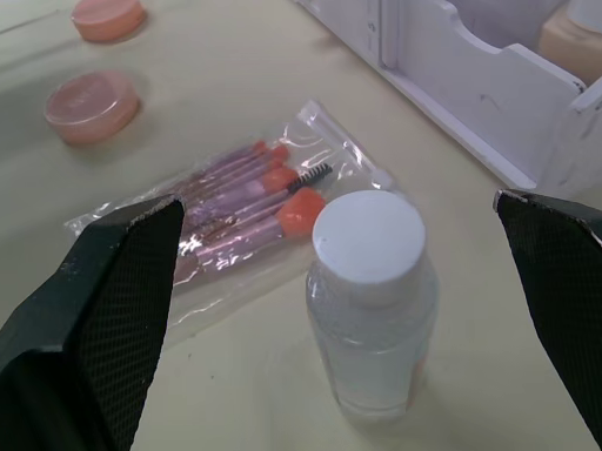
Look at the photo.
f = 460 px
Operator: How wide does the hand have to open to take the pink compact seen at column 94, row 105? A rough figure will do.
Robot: Maybe 5 cm.
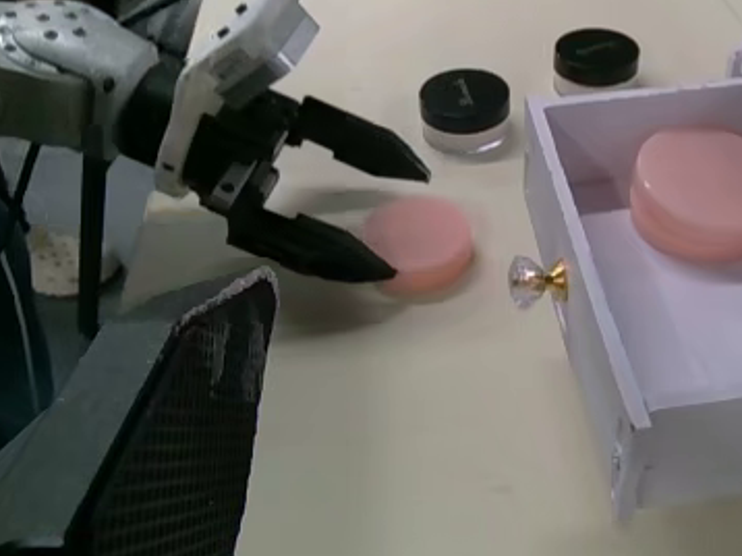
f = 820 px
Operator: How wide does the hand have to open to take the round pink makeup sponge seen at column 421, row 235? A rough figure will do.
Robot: Maybe 4 cm.
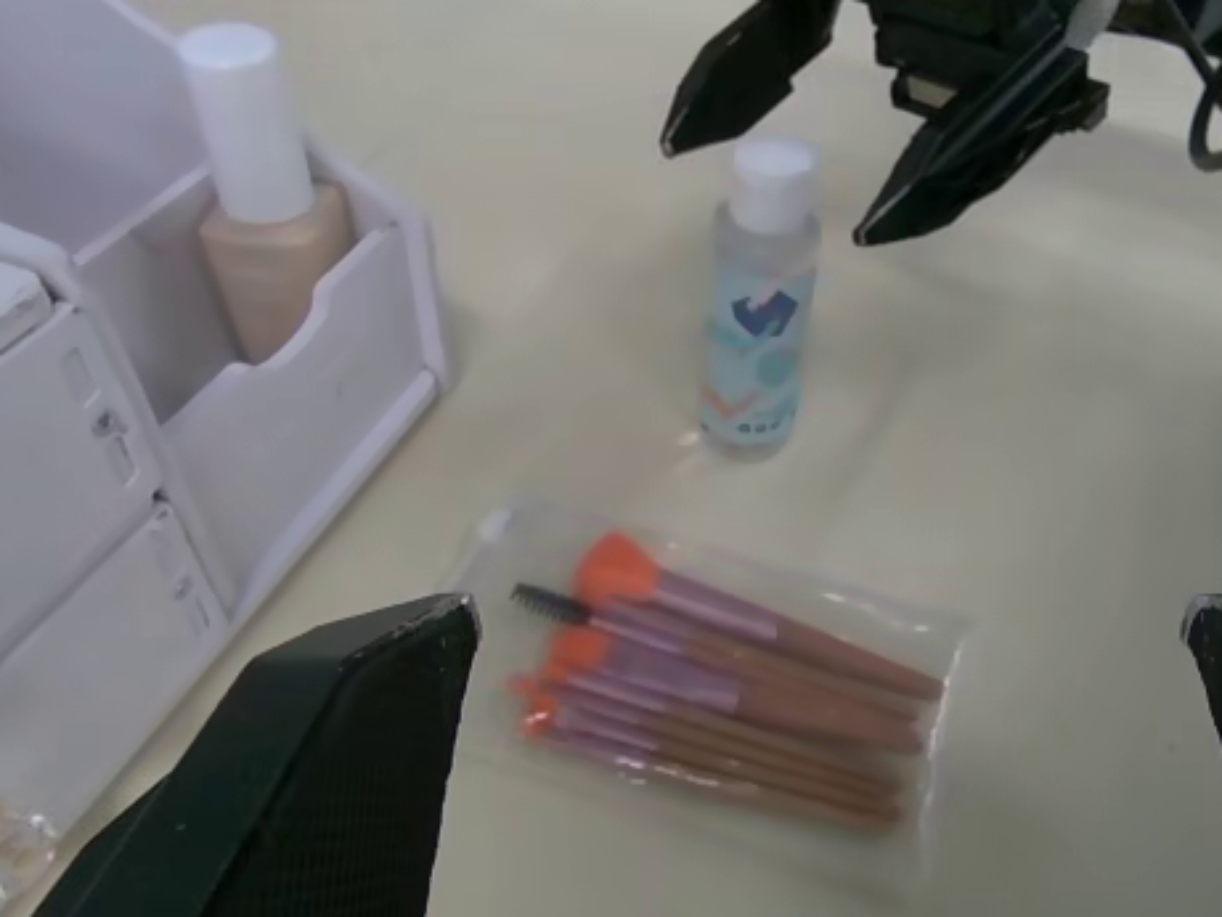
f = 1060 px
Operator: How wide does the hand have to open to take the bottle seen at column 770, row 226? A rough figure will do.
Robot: Maybe 3 cm.
